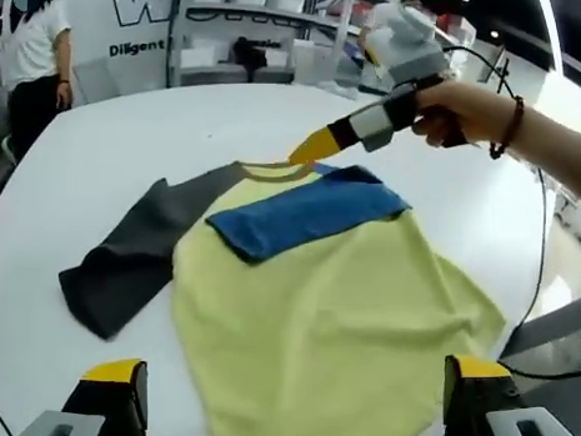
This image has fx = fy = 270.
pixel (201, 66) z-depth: 1745 mm
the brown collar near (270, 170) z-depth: 429 mm
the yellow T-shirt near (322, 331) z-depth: 218 mm
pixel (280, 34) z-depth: 2463 mm
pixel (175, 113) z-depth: 638 mm
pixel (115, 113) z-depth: 636 mm
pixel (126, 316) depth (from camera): 192 mm
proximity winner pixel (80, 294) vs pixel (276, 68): pixel (80, 294)
